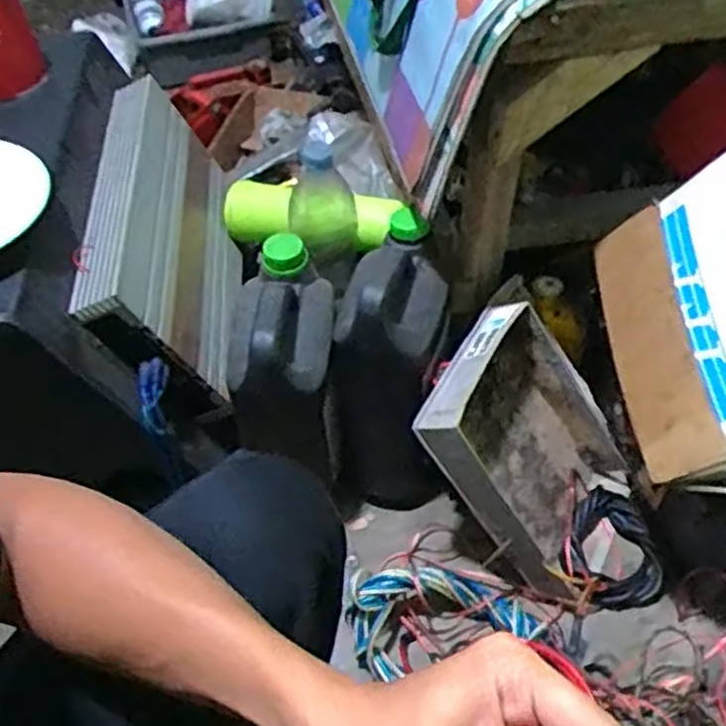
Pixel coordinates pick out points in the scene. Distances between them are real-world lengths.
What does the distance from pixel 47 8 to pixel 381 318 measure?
1.851 m

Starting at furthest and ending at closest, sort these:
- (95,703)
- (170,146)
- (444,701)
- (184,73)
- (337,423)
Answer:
(184,73), (170,146), (337,423), (95,703), (444,701)

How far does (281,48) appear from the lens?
1686 millimetres

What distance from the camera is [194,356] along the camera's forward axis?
2.772ft

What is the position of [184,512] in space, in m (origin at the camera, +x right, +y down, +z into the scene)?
(-0.111, 0.093, 0.456)

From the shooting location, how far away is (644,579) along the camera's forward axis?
85.9cm

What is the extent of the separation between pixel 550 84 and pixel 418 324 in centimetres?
27.5

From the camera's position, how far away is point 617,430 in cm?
96.8

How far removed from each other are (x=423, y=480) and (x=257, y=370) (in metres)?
0.308

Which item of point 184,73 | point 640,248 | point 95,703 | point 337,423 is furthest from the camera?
point 184,73

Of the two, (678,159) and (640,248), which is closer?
(640,248)

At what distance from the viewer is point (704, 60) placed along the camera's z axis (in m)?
0.883

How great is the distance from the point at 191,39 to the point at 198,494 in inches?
56.05

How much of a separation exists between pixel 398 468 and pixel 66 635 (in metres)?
0.586

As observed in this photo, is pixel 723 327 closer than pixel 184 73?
Yes

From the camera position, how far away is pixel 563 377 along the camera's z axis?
2.929 feet

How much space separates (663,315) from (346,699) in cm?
53.1

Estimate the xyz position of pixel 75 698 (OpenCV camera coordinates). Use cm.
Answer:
(-16.4, 19.1, 41.7)

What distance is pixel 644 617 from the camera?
0.859 meters

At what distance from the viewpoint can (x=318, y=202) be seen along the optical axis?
863 mm

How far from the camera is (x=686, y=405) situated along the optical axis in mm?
675

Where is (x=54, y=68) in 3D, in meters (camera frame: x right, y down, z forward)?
(-0.387, -0.369, 0.919)
